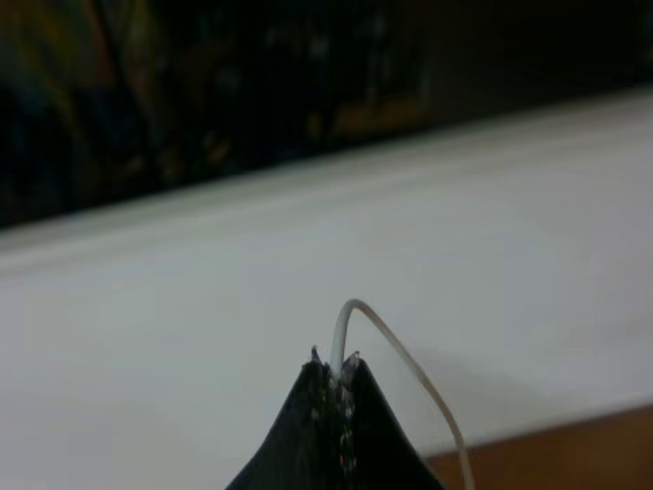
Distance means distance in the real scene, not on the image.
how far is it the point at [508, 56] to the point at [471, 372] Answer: ~35.6 cm
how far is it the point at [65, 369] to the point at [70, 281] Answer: ~10.5 cm
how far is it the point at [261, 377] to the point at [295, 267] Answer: ~13.8 cm
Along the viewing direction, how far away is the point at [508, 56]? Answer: ~47.5 cm
